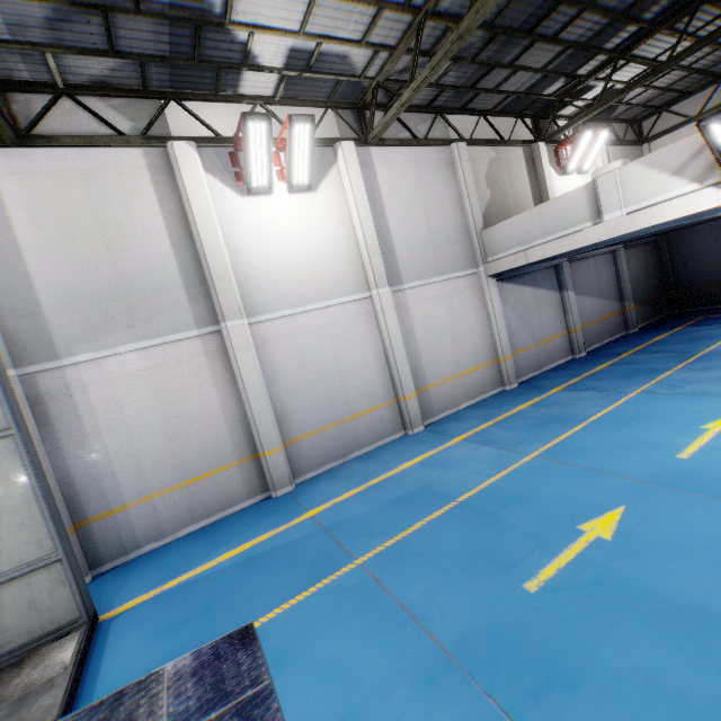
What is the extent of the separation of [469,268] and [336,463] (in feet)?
24.0

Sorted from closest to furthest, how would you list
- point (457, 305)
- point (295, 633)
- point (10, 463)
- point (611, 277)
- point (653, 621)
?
point (653, 621)
point (295, 633)
point (10, 463)
point (457, 305)
point (611, 277)

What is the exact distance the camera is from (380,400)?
989cm

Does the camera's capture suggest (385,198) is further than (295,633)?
Yes

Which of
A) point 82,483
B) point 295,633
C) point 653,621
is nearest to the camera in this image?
point 653,621

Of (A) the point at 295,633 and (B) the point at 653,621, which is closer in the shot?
(B) the point at 653,621

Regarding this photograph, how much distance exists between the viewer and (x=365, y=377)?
31.8ft

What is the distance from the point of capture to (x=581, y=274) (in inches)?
564

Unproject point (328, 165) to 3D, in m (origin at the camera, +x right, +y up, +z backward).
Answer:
(-0.83, 5.08, -9.38)

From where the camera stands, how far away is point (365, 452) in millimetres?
9641

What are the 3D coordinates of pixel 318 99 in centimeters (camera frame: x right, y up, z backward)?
(-109, 671, -927)

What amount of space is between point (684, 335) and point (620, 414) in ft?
26.7

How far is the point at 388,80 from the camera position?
9.16m

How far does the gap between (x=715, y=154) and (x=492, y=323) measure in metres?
6.36

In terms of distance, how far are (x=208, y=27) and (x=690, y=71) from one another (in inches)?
654

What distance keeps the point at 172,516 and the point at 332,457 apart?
3.70 meters

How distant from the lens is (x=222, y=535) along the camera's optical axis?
7.16 meters

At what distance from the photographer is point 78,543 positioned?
6715 millimetres

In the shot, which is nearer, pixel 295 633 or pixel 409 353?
pixel 295 633

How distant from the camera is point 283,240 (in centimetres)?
877

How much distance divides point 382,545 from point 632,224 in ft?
27.5

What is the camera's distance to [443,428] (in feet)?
32.5

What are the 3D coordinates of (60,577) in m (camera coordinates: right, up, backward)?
(-4.28, -3.09, -5.14)
